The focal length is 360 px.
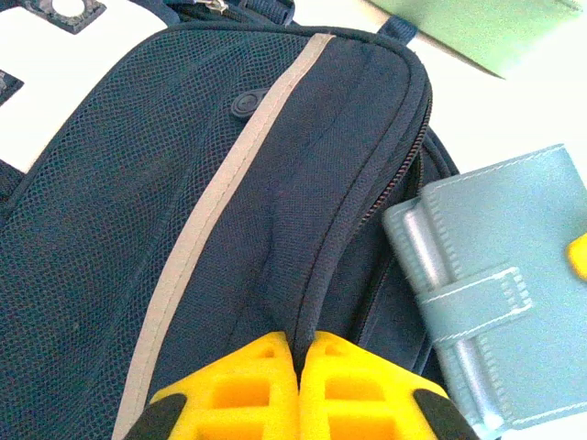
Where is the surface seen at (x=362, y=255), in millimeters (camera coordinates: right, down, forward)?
(31, 16, 163)

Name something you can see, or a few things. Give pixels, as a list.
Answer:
- zipper (393,185)

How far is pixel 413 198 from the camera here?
0.514ft

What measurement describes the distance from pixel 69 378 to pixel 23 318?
0.04m

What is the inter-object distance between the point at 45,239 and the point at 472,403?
19.7 cm

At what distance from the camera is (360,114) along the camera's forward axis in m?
0.12

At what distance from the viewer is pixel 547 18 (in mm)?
259

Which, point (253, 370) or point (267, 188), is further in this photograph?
point (267, 188)

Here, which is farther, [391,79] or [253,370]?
[391,79]

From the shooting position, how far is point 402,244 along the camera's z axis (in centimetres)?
15.2

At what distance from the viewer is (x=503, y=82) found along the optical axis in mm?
326

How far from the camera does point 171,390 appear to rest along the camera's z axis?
6.6cm

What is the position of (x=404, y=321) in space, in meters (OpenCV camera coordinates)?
(0.051, 0.046, 0.164)

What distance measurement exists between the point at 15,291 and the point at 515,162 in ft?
0.73

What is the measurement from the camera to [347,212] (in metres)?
0.10

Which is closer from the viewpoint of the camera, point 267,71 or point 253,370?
point 253,370

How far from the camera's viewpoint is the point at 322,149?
0.12 meters

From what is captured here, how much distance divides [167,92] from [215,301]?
0.11 m
